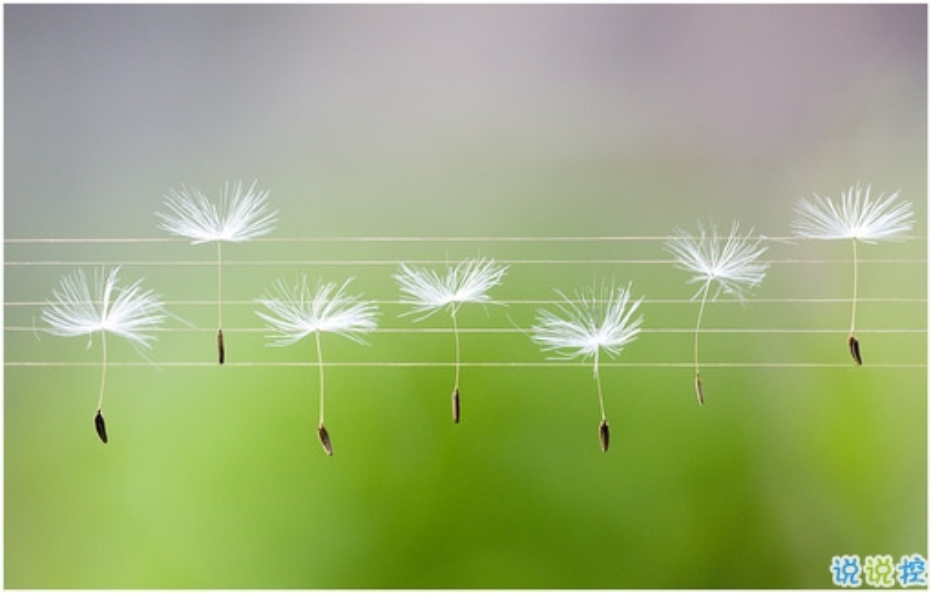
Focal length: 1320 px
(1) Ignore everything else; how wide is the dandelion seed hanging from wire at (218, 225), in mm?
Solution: Around 10 millimeters across.
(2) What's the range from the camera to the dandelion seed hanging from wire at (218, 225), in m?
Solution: Estimated at 0.109 meters.
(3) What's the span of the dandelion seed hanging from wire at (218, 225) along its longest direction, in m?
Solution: I'd say 0.015 meters.
